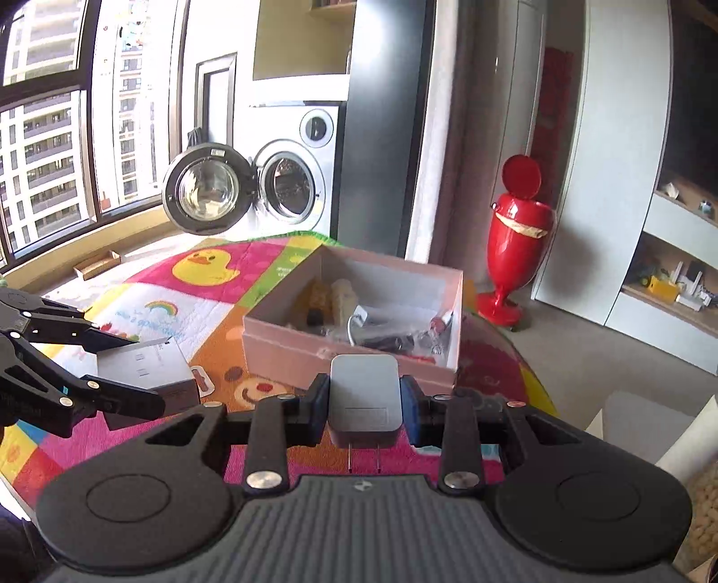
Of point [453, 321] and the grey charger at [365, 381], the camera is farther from point [453, 321].
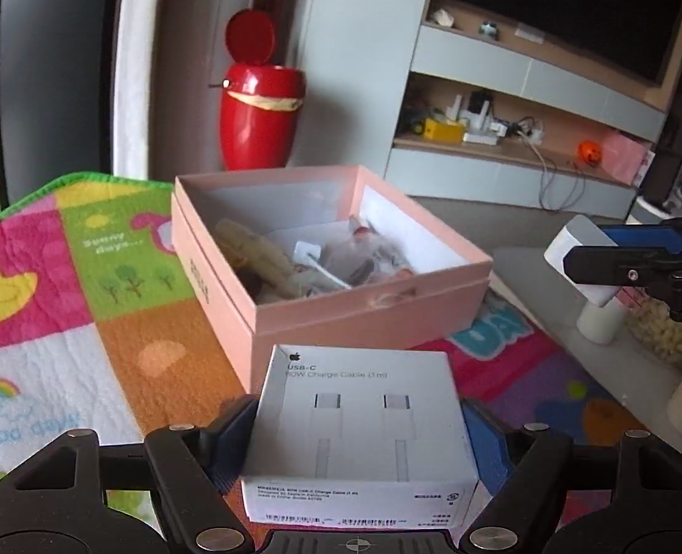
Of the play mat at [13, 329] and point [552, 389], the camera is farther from point [552, 389].
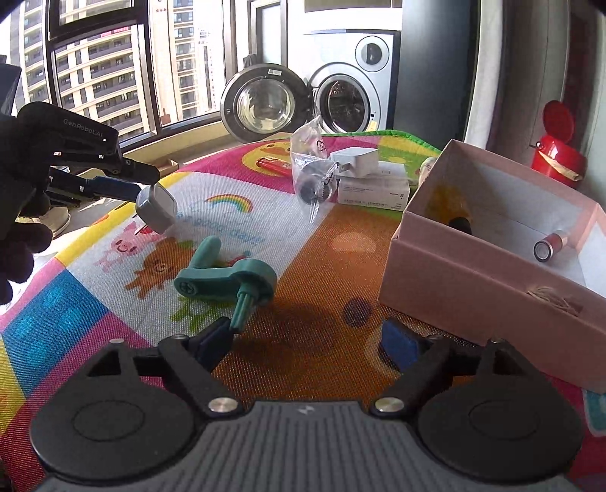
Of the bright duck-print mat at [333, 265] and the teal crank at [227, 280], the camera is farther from the bright duck-print mat.
